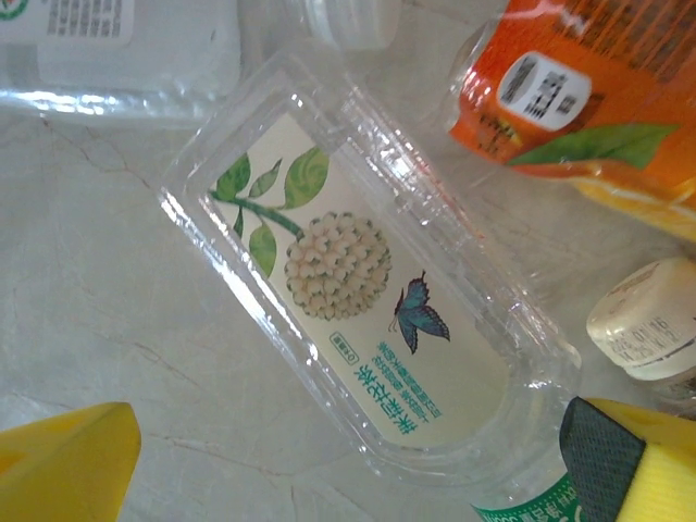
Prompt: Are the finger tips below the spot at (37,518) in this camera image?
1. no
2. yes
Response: 1

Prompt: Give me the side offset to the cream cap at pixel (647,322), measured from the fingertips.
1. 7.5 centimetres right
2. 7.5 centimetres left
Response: 1

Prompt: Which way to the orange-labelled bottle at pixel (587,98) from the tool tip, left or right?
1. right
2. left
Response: 1

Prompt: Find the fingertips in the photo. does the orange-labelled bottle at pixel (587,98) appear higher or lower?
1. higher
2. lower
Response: 1

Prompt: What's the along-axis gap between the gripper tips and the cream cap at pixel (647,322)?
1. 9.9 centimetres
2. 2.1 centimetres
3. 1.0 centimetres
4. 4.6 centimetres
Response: 2

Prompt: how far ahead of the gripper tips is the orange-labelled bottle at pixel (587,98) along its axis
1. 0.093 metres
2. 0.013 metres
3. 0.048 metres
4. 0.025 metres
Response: 2

